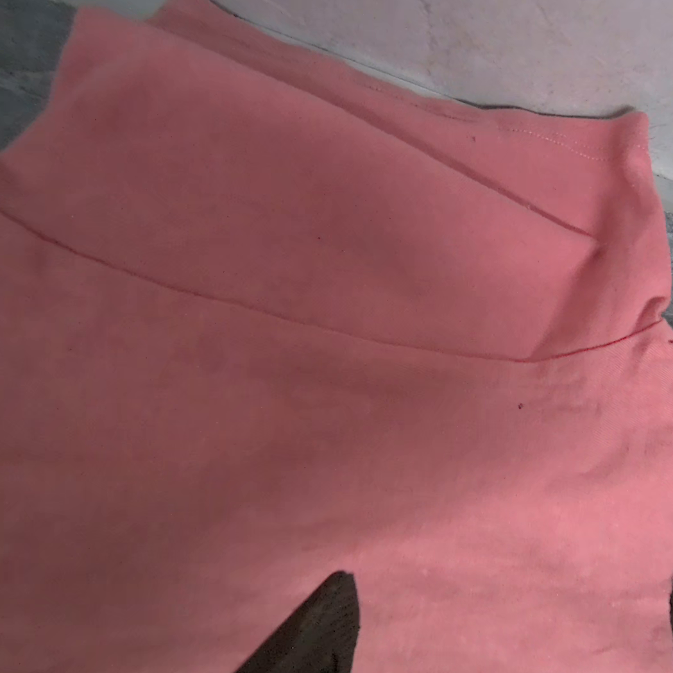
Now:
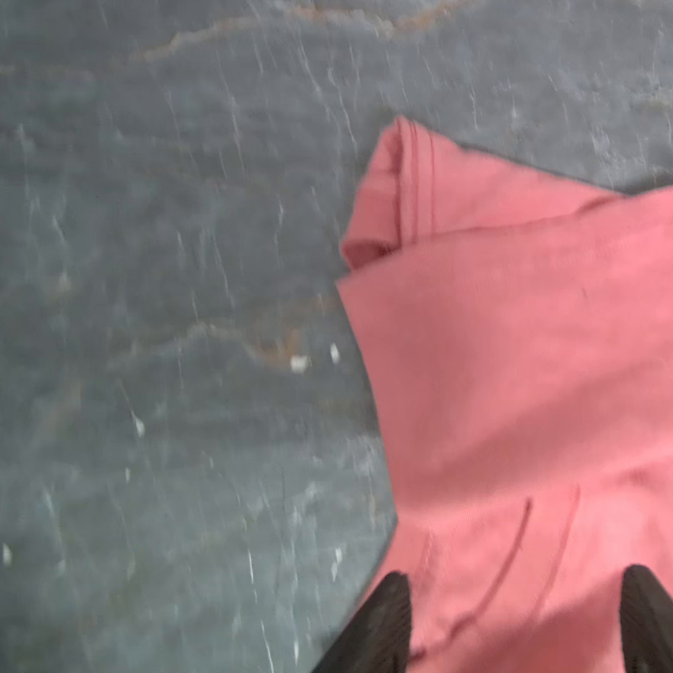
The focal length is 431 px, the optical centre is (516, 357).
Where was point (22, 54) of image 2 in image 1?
out of view
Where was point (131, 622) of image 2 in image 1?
out of view
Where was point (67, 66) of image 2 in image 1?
out of view
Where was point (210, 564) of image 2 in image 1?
out of view
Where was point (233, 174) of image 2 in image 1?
out of view
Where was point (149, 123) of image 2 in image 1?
out of view
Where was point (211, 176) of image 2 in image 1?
out of view
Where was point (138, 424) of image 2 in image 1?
out of view
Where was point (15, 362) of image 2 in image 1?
out of view
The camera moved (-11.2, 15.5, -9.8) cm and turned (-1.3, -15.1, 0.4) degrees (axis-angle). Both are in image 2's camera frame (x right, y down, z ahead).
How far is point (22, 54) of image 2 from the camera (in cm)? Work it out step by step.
In image 1: out of view, so can't triangulate
Depth ≈ 17.8 cm
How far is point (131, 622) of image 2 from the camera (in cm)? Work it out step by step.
In image 1: out of view, so can't triangulate
Depth ≈ 15.4 cm
